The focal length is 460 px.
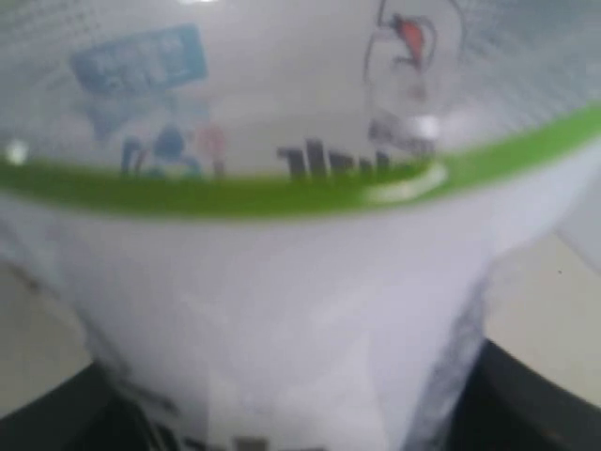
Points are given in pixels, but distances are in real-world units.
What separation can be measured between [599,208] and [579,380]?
12.7 cm

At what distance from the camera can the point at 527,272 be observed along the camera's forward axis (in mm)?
271

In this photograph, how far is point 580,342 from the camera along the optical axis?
246 mm

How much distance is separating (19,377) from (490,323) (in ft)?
0.68

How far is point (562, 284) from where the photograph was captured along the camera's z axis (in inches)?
10.75

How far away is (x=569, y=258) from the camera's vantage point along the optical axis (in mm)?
291

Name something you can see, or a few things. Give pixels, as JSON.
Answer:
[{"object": "label", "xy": [282, 235]}]

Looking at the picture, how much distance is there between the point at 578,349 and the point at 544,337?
20 mm

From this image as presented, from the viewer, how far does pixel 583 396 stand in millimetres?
223

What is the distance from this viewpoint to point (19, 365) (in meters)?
0.15

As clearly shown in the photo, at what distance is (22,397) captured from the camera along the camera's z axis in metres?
0.15

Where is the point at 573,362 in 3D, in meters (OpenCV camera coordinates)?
(0.137, 0.077, 0.234)

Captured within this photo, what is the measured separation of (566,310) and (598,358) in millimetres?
28

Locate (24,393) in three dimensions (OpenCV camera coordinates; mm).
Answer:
(-89, 60, 151)

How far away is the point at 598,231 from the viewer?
0.29m
